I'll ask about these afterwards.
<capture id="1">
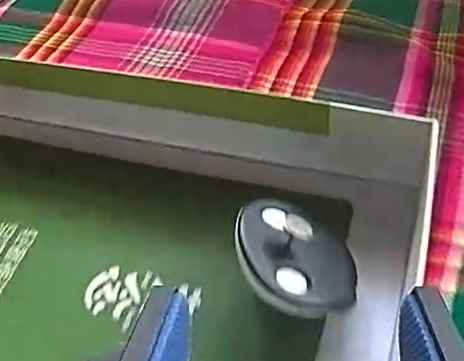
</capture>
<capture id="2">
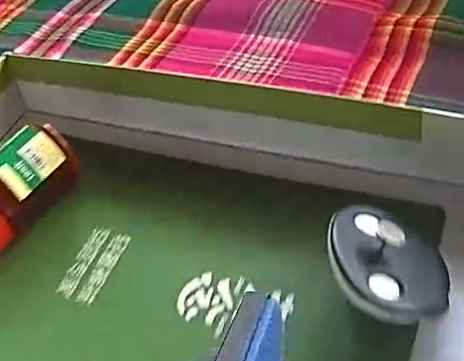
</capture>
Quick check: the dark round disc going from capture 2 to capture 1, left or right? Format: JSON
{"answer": "left"}

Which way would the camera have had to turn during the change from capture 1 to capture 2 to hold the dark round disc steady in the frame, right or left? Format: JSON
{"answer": "right"}

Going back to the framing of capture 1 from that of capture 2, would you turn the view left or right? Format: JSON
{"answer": "right"}

